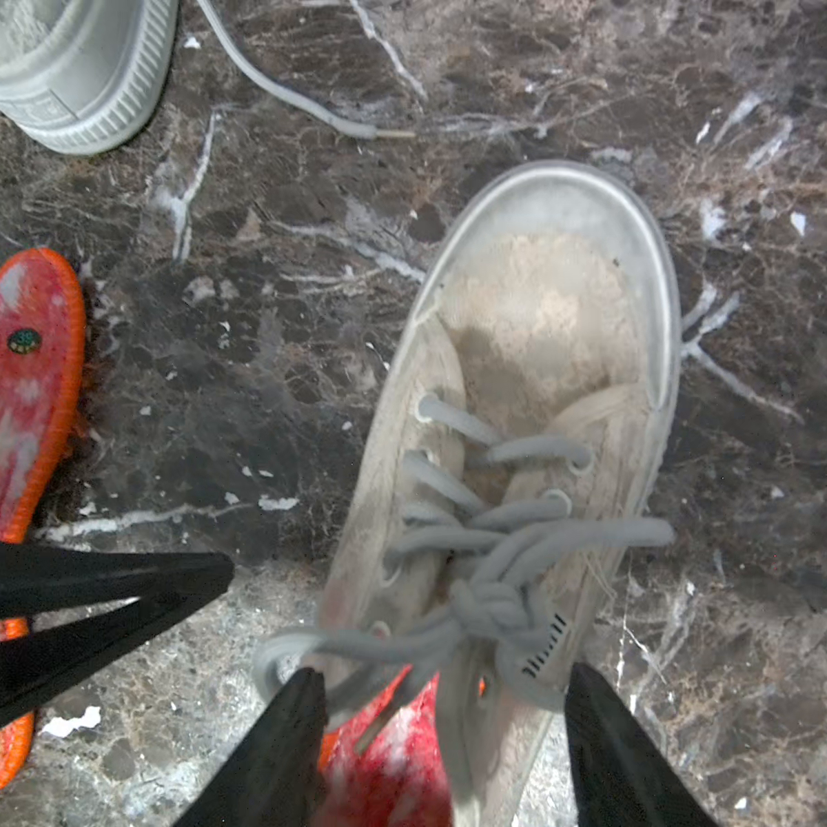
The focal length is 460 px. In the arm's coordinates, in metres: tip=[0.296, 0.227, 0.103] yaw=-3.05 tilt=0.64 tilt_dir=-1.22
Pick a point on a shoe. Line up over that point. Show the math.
Shoe: pixel (532, 495)
Where the gripper would land: (449, 676)
Offset right in the picture ~ 0.019 m
Offset up in the picture ~ 0.037 m
Picture right, in the arm's axes = (cos(yaw), sin(yaw)) = (cos(-3.05), sin(-3.05)) = (-0.996, -0.091)
Picture up, in the arm's axes = (-sin(yaw), cos(yaw)) = (0.091, -0.996)
Move = offset right * picture right + offset up * picture up = 0.019 * (-0.996, -0.091) + 0.037 * (0.091, -0.996) = (-0.016, -0.039) m
Goal = tip + move = (0.296, 0.227) + (-0.016, -0.039) = (0.280, 0.188) m
Distance to move = sqrt((-0.016)**2 + (-0.039)**2) = 0.042 m
Already lined up (within 0.02 m)? 0.042 >= 0.02, so no
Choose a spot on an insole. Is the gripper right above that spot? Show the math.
Insole: pixel (8, 415)
Where the gripper would land: (449, 676)
Offset right in the picture ~ -0.220 m
Offset up in the picture ~ 0.072 m
Picture right, in the arm's axes = (cos(yaw), sin(yaw)) = (cos(-3.05), sin(-3.05)) = (-0.996, -0.091)
Picture up, in the arm's axes = (-sin(yaw), cos(yaw)) = (0.091, -0.996)
Move = offset right * picture right + offset up * picture up = -0.220 * (-0.996, -0.091) + 0.072 * (0.091, -0.996) = (0.226, -0.052) m
Goal = tip + move = (0.296, 0.227) + (0.226, -0.052) = (0.522, 0.175) m
Distance to move = sqrt(0.226**2 + (-0.052)**2) = 0.232 m
Lined up (within 0.02 m)? 0.232 >= 0.02, so no
